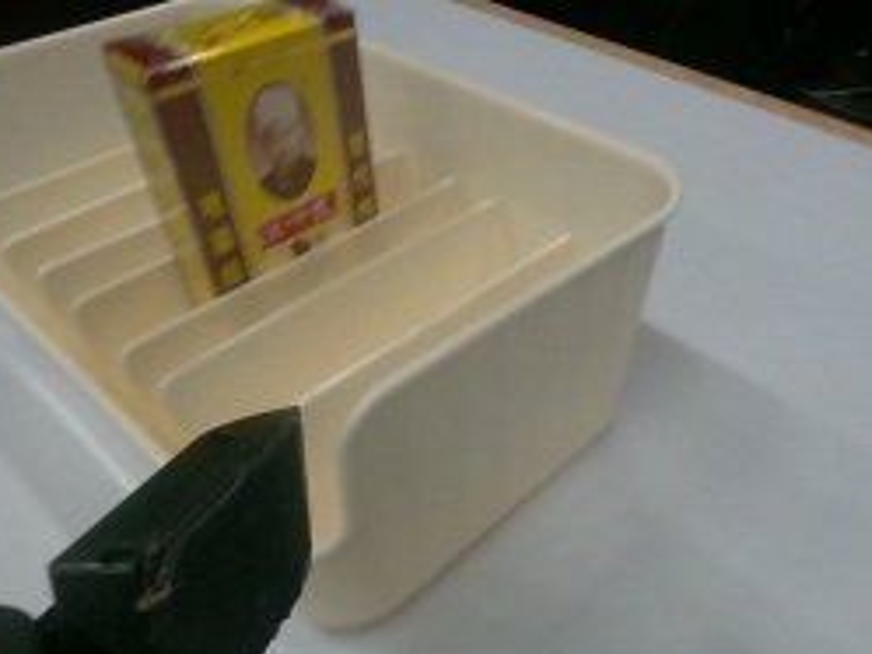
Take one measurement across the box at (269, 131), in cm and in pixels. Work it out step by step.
Real span ≈ 6.1 cm
Edges: (148, 174), (363, 99)
Span in the image = √((363 − 148)² + (174 − 99)²) = 228 px
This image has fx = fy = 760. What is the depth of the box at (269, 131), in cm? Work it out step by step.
Distance from the camera = focal length × real span ÷ span in the image = 760 × 6.1 ÷ 228 = 20.3 cm
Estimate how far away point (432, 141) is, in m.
0.266
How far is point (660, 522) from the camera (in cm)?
24.2
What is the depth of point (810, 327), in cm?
31.0
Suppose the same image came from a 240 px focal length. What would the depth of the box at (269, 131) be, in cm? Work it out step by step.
Distance from the camera = focal length × real span ÷ span in the image = 240 × 6.1 ÷ 228 = 6.4 cm
